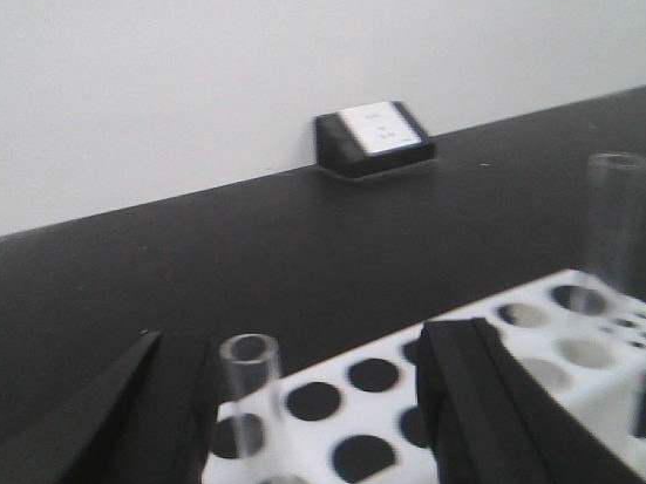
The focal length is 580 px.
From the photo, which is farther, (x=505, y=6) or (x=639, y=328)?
(x=505, y=6)

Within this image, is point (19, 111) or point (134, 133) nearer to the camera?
point (19, 111)

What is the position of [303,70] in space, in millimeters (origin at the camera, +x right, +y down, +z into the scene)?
(-26, -228, 761)

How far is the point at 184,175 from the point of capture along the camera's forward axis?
0.723 m

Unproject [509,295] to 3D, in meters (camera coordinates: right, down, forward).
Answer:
(0.096, 0.028, 0.301)

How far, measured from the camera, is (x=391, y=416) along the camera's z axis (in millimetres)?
228

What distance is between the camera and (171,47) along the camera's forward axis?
2.165ft

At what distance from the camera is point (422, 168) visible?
2.562 feet

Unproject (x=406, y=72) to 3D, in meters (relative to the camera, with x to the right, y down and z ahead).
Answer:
(0.124, -0.252, 0.851)

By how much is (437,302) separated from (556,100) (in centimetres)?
72.8

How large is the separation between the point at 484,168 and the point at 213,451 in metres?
0.604

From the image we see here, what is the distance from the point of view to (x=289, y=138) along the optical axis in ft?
2.574

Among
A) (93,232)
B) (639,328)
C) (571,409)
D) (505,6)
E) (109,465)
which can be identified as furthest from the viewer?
(505,6)

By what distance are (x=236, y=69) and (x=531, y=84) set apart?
0.556 metres

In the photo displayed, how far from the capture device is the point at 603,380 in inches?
9.67

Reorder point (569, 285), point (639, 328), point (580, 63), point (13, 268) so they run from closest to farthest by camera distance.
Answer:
point (639, 328) → point (569, 285) → point (13, 268) → point (580, 63)

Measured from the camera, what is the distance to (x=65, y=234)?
63.4 centimetres

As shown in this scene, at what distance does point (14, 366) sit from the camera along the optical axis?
42.6 cm

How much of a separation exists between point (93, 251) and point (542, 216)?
473 mm

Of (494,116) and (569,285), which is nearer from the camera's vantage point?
(569,285)

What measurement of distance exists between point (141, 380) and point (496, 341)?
6.3 cm

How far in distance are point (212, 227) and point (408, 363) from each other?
415mm

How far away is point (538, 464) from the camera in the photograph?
7.7 centimetres
